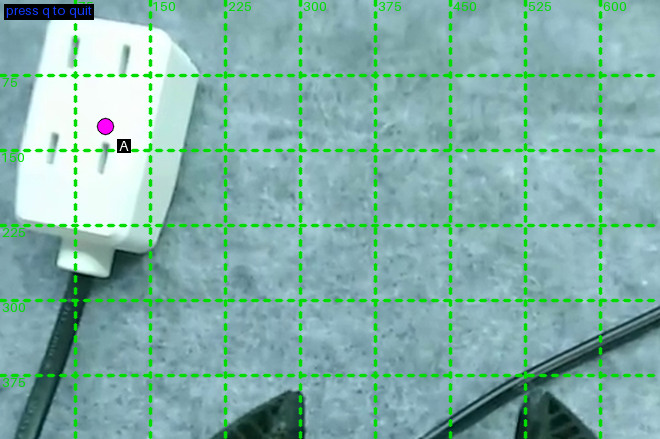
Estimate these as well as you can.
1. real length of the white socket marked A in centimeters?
5.8 cm
